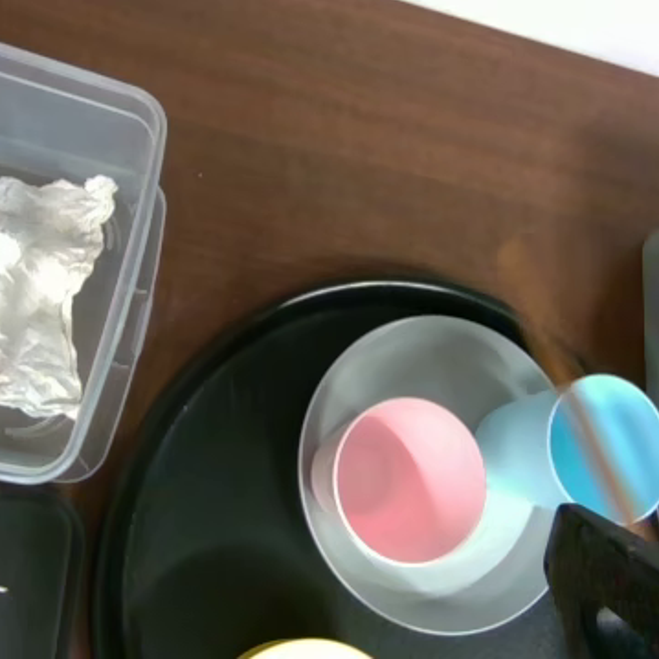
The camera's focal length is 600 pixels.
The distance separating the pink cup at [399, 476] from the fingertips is 214 mm.
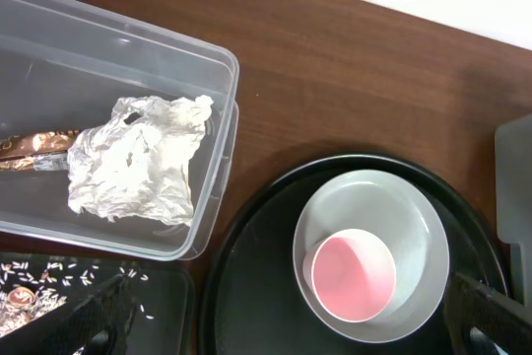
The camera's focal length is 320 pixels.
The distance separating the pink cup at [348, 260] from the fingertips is 279 mm.
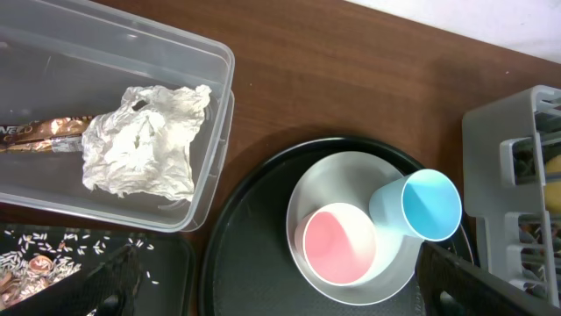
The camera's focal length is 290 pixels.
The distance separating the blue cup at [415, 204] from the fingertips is 318 mm.
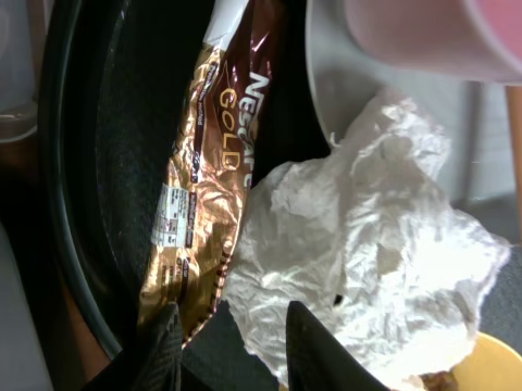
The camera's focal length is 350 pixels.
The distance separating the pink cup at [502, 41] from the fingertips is 88 mm.
